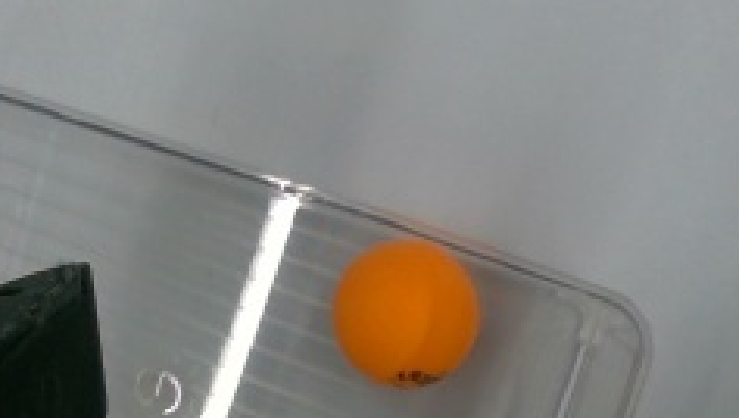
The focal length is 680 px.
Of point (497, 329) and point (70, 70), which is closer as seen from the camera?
point (497, 329)

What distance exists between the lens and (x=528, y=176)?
0.209 metres

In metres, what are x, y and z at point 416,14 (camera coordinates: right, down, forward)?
(0.015, -0.062, 0.221)

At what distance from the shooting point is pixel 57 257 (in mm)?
245

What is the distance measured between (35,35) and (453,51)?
0.512 ft

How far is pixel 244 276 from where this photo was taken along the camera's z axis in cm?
22.8

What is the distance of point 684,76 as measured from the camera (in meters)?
0.201

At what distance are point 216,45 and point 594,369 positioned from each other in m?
0.163

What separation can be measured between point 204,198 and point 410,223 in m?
0.072

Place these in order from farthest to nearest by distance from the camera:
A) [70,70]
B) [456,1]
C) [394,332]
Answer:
[70,70] > [456,1] > [394,332]

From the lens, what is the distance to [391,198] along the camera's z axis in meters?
0.219

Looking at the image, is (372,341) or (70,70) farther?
(70,70)

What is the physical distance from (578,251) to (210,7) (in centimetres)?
14.8

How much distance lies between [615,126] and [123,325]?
0.581 feet

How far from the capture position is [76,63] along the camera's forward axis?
0.250 meters

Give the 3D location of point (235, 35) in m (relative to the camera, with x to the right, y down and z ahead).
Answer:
(-0.046, -0.059, 0.235)

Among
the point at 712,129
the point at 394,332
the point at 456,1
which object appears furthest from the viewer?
the point at 456,1

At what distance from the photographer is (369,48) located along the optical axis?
22.4cm

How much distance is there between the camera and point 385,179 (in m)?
0.220

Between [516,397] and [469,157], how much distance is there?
0.076m

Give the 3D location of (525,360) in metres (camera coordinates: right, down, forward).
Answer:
(0.048, 0.046, 0.205)

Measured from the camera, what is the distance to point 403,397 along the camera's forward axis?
0.698 ft
